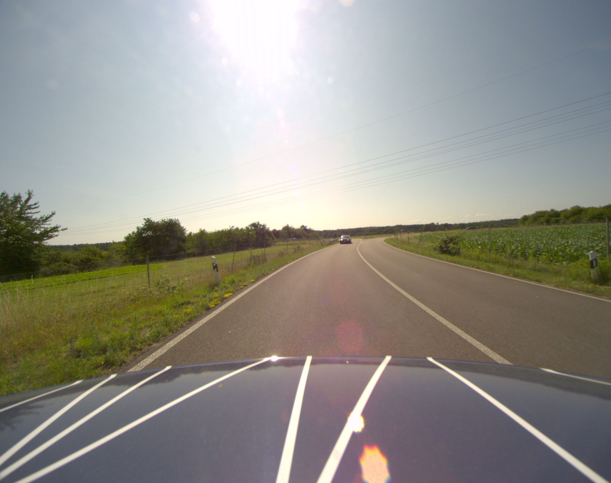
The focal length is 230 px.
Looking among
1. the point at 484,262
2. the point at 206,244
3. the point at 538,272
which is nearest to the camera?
the point at 538,272

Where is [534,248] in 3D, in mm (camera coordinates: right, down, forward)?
(13868, 419, 13946)

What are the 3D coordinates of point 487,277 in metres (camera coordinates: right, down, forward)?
(6.80, 1.35, 8.63)

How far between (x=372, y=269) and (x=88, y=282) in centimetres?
2189

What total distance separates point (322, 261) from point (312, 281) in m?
6.06

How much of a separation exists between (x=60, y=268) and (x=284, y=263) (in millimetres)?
26374

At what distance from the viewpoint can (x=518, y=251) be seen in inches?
528

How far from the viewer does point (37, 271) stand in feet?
74.2

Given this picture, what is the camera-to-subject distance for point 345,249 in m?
24.9

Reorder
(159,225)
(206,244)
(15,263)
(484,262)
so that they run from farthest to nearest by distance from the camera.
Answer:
1. (206,244)
2. (159,225)
3. (15,263)
4. (484,262)

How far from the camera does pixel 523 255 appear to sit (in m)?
14.0

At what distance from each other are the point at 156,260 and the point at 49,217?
13.9 m

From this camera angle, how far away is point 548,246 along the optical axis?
14.0 meters

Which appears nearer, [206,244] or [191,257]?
[191,257]

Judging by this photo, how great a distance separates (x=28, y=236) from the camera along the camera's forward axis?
22.5 meters

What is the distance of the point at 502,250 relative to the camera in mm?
14807

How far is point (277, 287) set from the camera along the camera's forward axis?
25.4ft

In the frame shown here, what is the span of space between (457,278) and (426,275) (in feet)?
3.42

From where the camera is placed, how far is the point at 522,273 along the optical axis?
906 cm

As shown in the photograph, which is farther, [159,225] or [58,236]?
[159,225]

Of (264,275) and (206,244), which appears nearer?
(264,275)

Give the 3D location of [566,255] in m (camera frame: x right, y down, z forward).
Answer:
(12.75, 0.67, 11.20)

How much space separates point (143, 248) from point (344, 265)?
124 feet
